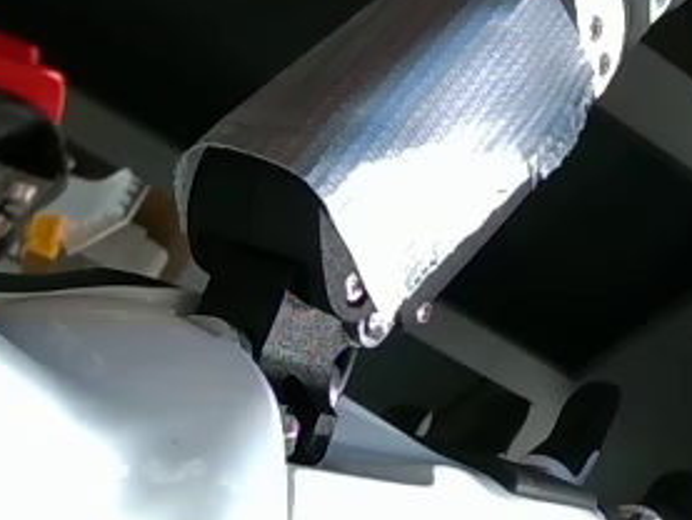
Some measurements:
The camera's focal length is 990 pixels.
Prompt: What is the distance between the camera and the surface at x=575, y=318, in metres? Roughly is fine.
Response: 3.1

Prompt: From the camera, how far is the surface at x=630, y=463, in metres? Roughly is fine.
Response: 3.5

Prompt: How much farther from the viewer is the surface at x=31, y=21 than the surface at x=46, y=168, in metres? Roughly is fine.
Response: 1.7

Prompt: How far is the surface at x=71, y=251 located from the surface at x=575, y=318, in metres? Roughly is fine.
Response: 2.2

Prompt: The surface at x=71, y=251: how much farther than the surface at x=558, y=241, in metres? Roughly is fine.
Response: 1.3

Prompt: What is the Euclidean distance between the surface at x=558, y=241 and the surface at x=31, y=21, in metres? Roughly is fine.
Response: 1.8

